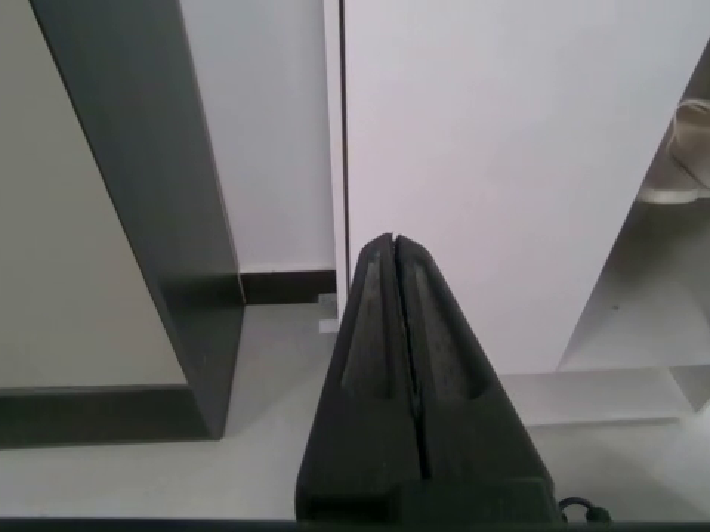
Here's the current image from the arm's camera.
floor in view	yes
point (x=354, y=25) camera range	0.32 meters
